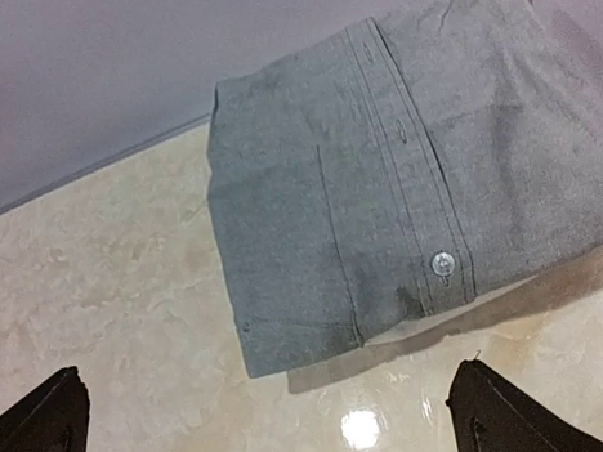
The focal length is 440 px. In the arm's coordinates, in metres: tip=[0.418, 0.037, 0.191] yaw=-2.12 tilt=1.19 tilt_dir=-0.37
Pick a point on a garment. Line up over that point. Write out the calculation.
Garment: pixel (415, 162)
Spot straight below the gripper: (399, 442)
Error right in the picture ≈ 0.046 m
Error up in the picture ≈ 0.136 m
Picture right, in the arm's axes = (cos(yaw), sin(yaw)) = (cos(-2.12), sin(-2.12)) = (-0.522, -0.853)
Picture up, in the arm's axes = (-sin(yaw), cos(yaw)) = (0.853, -0.522)
Move = error right * picture right + error up * picture up = 0.046 * (-0.522, -0.853) + 0.136 * (0.853, -0.522) = (0.092, -0.110) m
Goal = tip + move = (0.418, 0.037) + (0.092, -0.110) = (0.510, -0.073) m
Length of the move = sqrt(0.092^2 + (-0.110)^2) = 0.143 m
Lined up before moving (within 0.02 m)? 0.143 >= 0.02, so no
